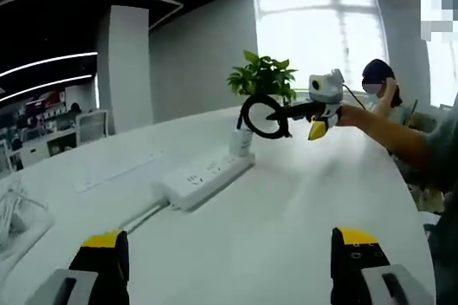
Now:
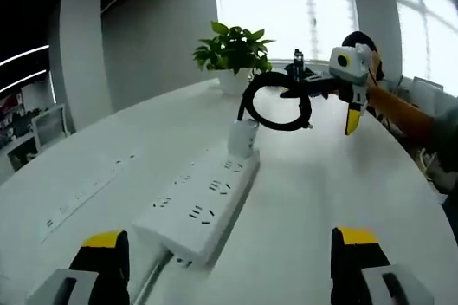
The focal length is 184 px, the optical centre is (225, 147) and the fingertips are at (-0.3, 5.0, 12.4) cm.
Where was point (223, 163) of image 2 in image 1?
[223, 157]
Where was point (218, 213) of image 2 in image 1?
[205, 181]
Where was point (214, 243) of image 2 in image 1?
[198, 198]
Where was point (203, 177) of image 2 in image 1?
[205, 162]
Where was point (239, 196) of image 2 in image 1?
[226, 178]
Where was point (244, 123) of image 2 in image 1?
[242, 131]
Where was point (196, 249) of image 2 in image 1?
[183, 193]
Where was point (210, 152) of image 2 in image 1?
[216, 150]
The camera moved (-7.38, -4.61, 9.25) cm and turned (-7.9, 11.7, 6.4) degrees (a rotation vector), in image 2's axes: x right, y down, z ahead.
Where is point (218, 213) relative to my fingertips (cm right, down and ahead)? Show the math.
Match in image 1: (205, 181)
Lens distortion: small
With the camera's turn undone = (205, 181) rotated by (7.9, -11.7, -6.4) degrees = (169, 160)
Shift in y = 160 − 213 = -53 px
Pixels from centre = 160 − 147 = 13 px
Depth = (focal length × move down − pixels from centre × move ahead) / shift = (184 × (-4.61) − 13 × 9.25) / (-53) = (-848.24 − 120.25) / (-53) = -968.49 / (-53) = 18.3 cm
Right of the camera ≈ -0.7 cm
Down from the camera ≈ 6.9 cm
Offset = (right, down, depth) − fingertips = (-0.7, 6.9, 18.3) − (-0.3, 5.0, 12.4) = (-0.4, 1.9, 5.9) cm
Between the fingers? no
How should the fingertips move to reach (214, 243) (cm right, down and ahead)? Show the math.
Match in image 1: (198, 198)
Lens distortion: too large to triangulate
Depth ≈ 15.5 cm
Right of the camera ≈ -1.1 cm
Down from the camera ≈ 9.0 cm
Offset = (right, down, depth) − fingertips = (-1.1, 9.0, 15.5) − (-0.3, 5.0, 12.4) = (-0.8, 4.0, 3.1) cm
Between the fingers? no
